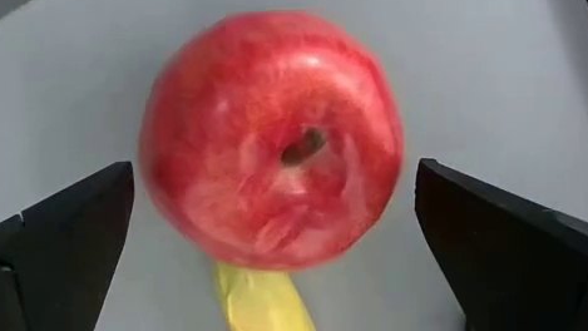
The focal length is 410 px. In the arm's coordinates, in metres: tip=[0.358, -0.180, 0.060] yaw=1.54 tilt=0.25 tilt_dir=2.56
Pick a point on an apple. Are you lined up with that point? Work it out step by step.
Apple: pixel (271, 136)
Spot straight below the gripper: (282, 182)
Error right in the picture ≈ -0.005 m
Error up in the picture ≈ 0.015 m
Picture right, in the arm's axes = (cos(yaw), sin(yaw)) = (cos(1.54), sin(1.54)) = (0.031, 1.000)
Picture up, in the arm's axes = (-sin(yaw), cos(yaw)) = (-1.000, 0.031)
Move = error right × picture right + error up × picture up = -0.005 × (0.031, 1.000) + 0.015 × (-1.000, 0.031) = (-0.015, -0.005) m
Goal = tip + move = (0.358, -0.180) + (-0.015, -0.005) = (0.343, -0.185) m
Distance to move = √((-0.015)² + (-0.005)²) = 0.016 m
Lined up (within 0.02 m)? 0.016 < 0.02, so yes
